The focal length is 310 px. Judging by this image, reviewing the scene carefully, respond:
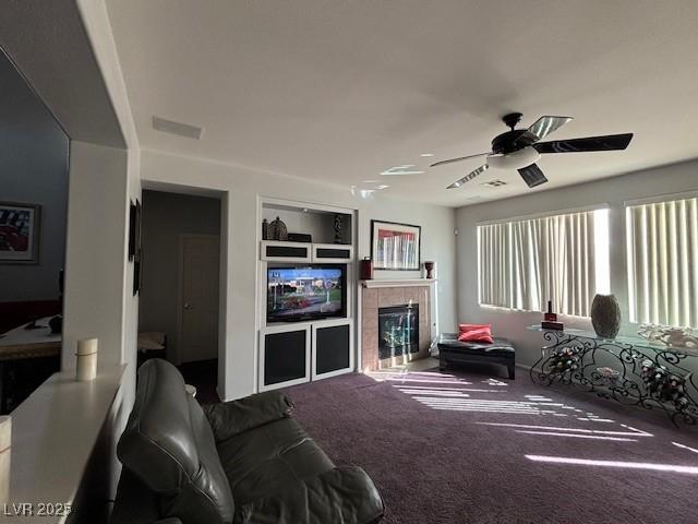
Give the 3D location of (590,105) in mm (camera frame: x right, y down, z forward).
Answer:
(1624, -1052, 2080)

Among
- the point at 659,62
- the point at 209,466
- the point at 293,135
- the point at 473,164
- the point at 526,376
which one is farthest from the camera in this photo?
the point at 526,376

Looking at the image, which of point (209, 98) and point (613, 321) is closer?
point (209, 98)

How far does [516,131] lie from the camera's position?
2.07m

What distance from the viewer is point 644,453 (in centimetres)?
241

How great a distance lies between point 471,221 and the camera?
540cm

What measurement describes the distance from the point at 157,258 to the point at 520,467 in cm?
479

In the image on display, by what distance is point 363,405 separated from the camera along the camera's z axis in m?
3.24

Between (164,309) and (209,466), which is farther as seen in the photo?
(164,309)

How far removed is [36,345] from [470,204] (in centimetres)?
558

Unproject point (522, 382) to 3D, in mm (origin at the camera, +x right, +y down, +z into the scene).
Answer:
(2211, 1532, 3934)

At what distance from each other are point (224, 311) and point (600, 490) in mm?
3430

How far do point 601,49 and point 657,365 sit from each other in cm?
323

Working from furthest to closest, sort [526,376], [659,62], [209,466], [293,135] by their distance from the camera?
[526,376] > [293,135] > [659,62] > [209,466]

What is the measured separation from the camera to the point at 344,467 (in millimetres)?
1270

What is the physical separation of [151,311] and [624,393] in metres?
5.95

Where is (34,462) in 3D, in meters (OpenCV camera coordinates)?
(-0.95, 0.60, 0.93)

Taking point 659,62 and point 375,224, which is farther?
point 375,224

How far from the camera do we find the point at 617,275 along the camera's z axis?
3656 millimetres

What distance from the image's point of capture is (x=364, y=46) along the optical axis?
61.1 inches

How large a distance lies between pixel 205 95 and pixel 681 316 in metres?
4.79

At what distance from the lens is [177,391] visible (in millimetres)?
1484

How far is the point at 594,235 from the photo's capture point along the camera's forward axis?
3869 mm
